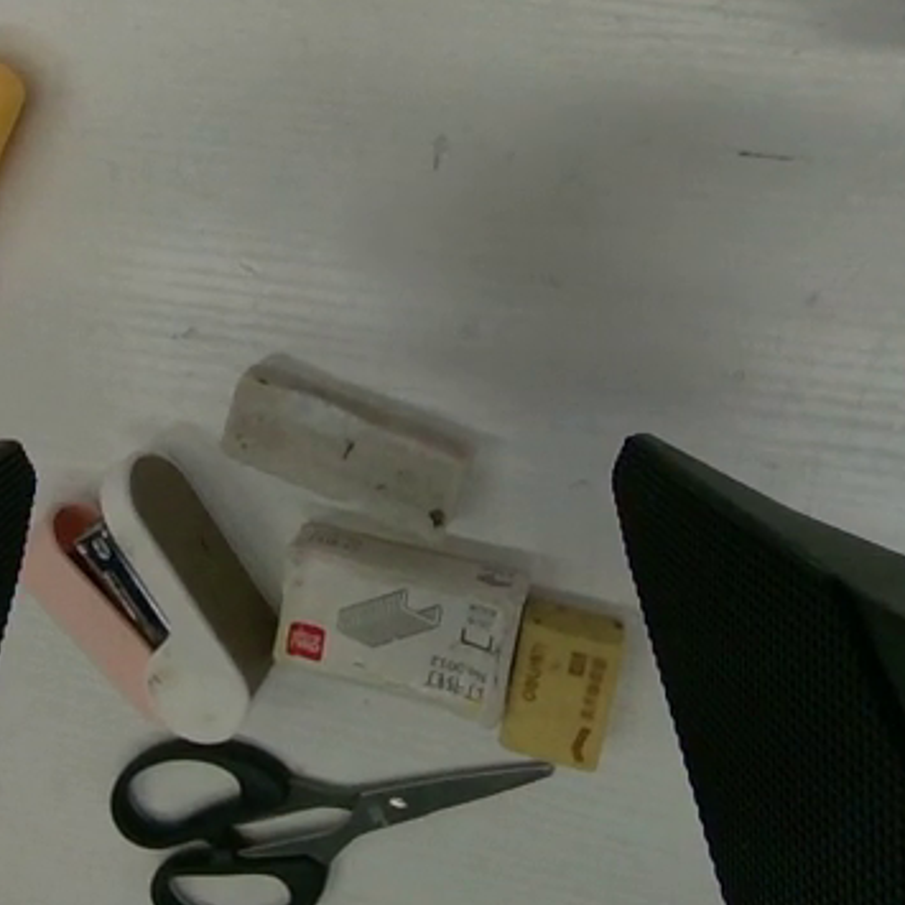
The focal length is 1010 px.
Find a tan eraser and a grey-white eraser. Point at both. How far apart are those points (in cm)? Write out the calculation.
Tan eraser: at (564, 674), depth ≈ 21.4 cm
Grey-white eraser: at (350, 442), depth ≈ 21.9 cm
Offset across the image ≈ 6.7 cm
Depth offset = 21.9 − 21.4 = 0.5 cm
Total distance = √(offset across the image² + depth offset²) = √(6.7² + 0.5²) = 6.7 cm
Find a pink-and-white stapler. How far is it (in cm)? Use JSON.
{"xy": [144, 590], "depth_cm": 23.1}
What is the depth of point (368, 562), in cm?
22.0
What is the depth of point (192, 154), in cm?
22.3
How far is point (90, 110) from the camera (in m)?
0.227
